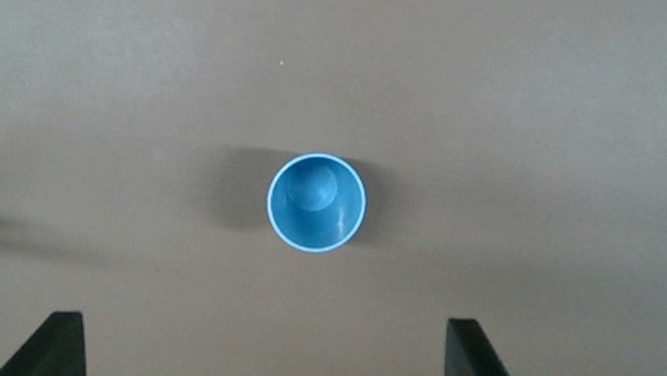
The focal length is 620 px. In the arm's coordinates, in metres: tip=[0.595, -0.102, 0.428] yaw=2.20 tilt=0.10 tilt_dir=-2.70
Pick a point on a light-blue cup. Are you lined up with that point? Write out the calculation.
Light-blue cup: at (316, 195)
Where the gripper would land: (286, 190)
Offset right in the picture: about 0.028 m
Offset up in the picture: about -0.006 m
Picture right, in the arm's axes = (cos(yaw), sin(yaw)) = (cos(2.20), sin(2.20)) = (-0.589, 0.808)
Picture up, in the arm's axes = (-sin(yaw), cos(yaw)) = (-0.808, -0.589)
Move = offset right * picture right + offset up * picture up = 0.028 * (-0.589, 0.808) + (-0.006) * (-0.808, -0.589) = (-0.012, 0.026) m
Goal = tip + move = (0.595, -0.102) + (-0.012, 0.026) = (0.583, -0.076) m
Distance to move = sqrt((-0.012)^2 + 0.026^2) = 0.029 m
Lined up (within 0.02 m)? 0.029 >= 0.02, so no
